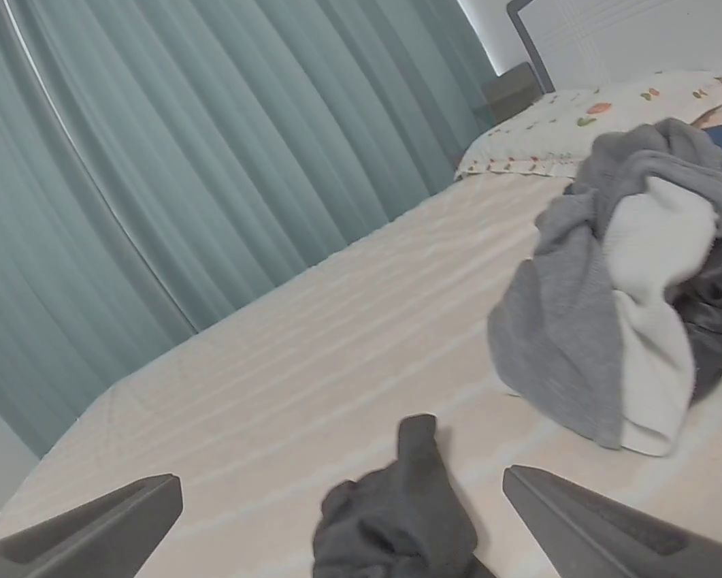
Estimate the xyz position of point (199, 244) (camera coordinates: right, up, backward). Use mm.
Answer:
(-681, 191, -1402)

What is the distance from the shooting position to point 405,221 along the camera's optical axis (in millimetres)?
1006

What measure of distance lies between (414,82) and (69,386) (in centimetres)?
229.2

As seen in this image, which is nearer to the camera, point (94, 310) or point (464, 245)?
point (464, 245)

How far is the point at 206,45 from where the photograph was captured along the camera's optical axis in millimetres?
1166

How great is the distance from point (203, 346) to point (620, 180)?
999mm

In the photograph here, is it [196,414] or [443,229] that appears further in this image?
[443,229]

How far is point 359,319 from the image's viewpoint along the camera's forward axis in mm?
556

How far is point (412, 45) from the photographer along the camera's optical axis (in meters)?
1.287

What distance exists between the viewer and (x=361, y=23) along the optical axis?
1227mm

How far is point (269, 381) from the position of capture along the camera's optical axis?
51.4 centimetres

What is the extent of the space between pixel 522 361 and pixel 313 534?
0.201 m

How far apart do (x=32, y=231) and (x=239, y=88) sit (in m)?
1.202

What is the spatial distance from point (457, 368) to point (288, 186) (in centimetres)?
121.7

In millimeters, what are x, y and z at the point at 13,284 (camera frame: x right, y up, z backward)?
(-1783, 38, -1318)

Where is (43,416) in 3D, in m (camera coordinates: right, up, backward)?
(-1.901, -0.764, -1.557)

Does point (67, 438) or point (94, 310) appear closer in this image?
point (67, 438)

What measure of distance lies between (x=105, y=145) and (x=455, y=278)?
1.530 metres

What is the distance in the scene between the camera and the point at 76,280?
1364 mm

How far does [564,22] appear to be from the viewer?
794mm

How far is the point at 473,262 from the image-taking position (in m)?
0.520

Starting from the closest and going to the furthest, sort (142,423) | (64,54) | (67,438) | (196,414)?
(196,414)
(142,423)
(67,438)
(64,54)

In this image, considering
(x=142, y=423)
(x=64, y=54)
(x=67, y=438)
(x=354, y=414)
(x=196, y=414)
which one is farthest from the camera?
(x=64, y=54)
